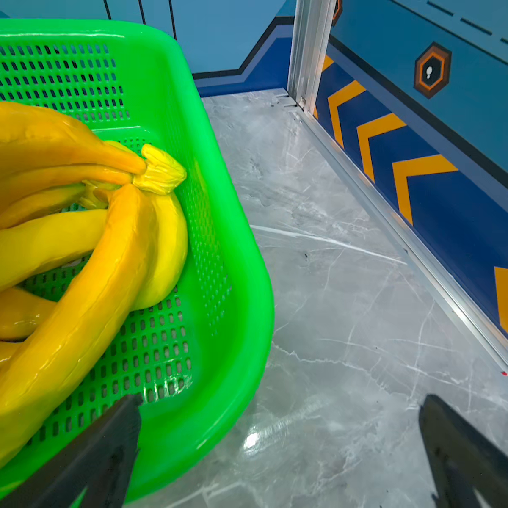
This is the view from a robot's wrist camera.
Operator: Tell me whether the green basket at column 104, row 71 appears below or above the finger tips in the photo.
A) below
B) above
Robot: B) above
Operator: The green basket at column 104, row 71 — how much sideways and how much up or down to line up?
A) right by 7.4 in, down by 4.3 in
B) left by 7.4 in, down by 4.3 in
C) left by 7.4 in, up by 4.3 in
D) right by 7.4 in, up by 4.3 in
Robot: C) left by 7.4 in, up by 4.3 in
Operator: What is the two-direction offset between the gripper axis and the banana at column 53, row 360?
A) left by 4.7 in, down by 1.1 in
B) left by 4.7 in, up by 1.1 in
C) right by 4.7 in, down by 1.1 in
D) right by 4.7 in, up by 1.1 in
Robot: A) left by 4.7 in, down by 1.1 in
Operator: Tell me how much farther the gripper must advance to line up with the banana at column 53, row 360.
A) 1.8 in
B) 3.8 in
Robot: A) 1.8 in
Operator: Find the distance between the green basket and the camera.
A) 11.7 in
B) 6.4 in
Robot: A) 11.7 in
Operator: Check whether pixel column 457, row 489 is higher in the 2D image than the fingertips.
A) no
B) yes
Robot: A) no
